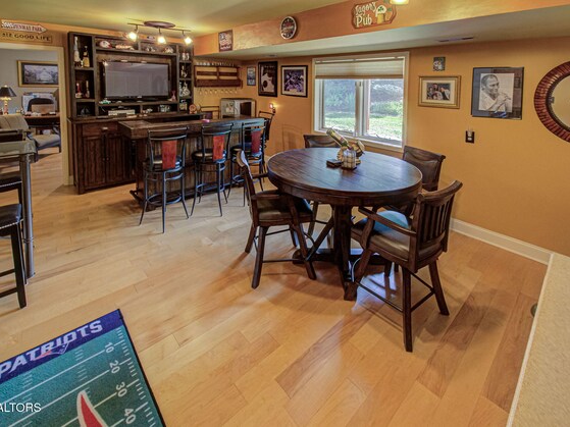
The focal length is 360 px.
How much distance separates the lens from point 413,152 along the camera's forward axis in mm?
3472

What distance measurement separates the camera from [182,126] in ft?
14.1

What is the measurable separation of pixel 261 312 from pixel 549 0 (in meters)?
2.52

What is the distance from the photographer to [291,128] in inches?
240

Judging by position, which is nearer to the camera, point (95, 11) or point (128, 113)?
point (95, 11)

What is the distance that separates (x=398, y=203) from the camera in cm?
248

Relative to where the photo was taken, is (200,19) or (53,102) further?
(53,102)

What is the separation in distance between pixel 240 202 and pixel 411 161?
7.44 ft

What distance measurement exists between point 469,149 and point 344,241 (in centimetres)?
188

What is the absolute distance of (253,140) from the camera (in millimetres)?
4727

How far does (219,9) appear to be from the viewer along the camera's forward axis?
12.2ft

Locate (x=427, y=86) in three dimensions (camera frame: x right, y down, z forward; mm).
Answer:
(1542, -1379, 3972)

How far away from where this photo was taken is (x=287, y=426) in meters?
1.69

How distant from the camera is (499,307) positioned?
8.66 feet

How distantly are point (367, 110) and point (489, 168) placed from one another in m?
1.83

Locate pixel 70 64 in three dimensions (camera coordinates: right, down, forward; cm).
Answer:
(-292, -203, 490)

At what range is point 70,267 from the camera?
305 cm

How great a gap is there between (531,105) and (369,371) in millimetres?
2777

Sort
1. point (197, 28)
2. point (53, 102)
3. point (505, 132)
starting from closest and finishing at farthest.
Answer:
point (505, 132), point (197, 28), point (53, 102)

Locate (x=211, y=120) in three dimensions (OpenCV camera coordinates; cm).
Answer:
(-100, -126, 493)

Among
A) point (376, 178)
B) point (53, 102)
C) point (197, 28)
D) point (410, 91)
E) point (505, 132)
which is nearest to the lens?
point (376, 178)

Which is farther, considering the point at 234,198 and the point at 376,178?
the point at 234,198

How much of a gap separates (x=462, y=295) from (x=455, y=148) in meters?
1.76
